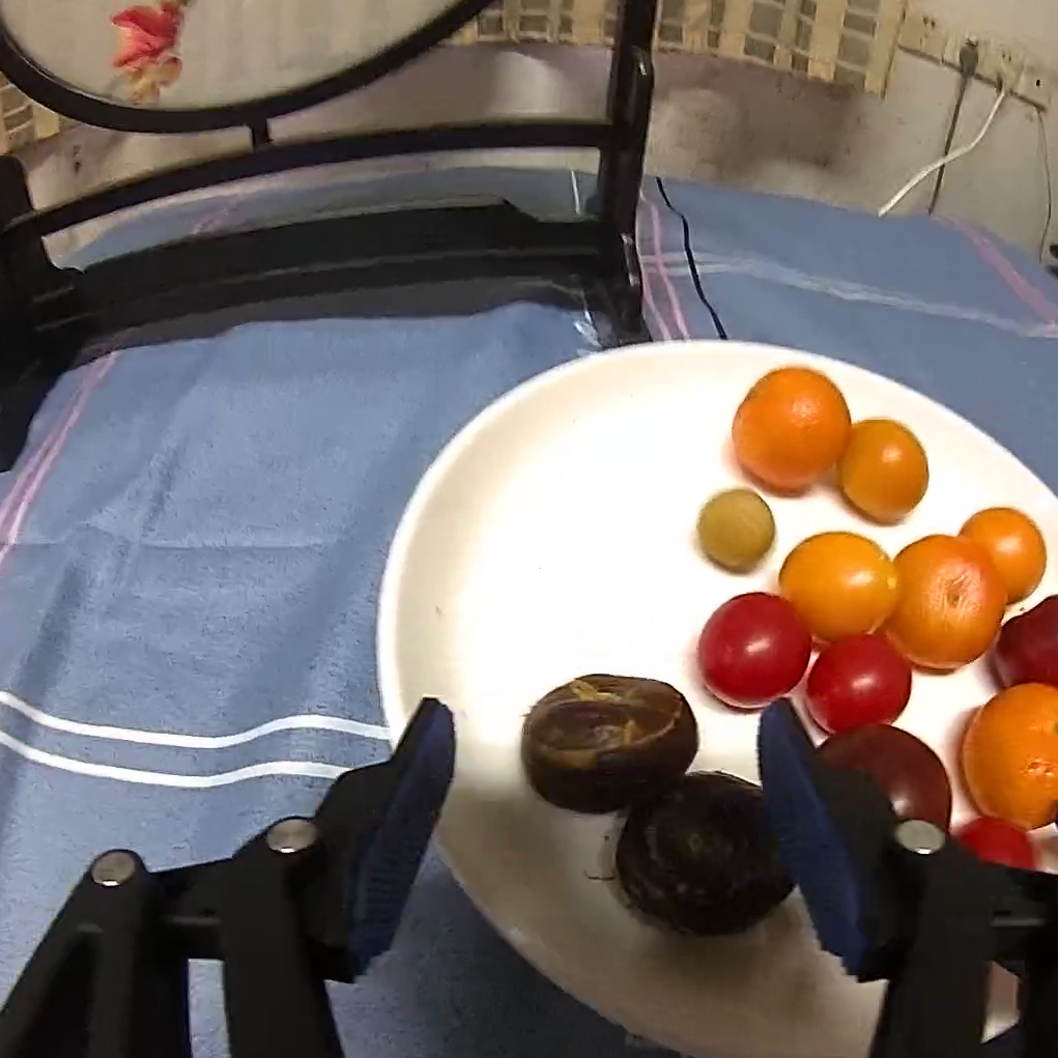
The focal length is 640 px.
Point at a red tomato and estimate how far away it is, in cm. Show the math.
Position in the image: (754, 641)
Endpoints: (705, 682), (800, 618)
Size in pixels = sqrt((800 - 705)^2 + (682 - 618)^2) = 115 px
Actual size ≈ 3.1 cm
Depth = focal length * actual size / size in pixels = 640 * 3.1 / 115 = 17.3 cm
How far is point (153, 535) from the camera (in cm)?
20.0
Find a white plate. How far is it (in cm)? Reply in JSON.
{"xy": [541, 558], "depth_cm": 20.0}
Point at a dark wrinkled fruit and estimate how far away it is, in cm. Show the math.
Position in the image: (604, 744)
Endpoints: (521, 744), (697, 744)
Size in pixels = 697 - 521 = 176 px
Actual size ≈ 4.0 cm
Depth = focal length * actual size / size in pixels = 640 * 4.0 / 176 = 14.5 cm
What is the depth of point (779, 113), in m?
0.793
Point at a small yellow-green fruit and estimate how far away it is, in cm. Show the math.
Position in the image: (737, 524)
Endpoints: (709, 559), (763, 498)
Size in pixels = sqrt((763 - 709)^2 + (559 - 498)^2) = 81 px
Actual size ≈ 2.6 cm
Depth = focal length * actual size / size in pixels = 640 * 2.6 / 81 = 20.5 cm
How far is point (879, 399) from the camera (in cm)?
24.6
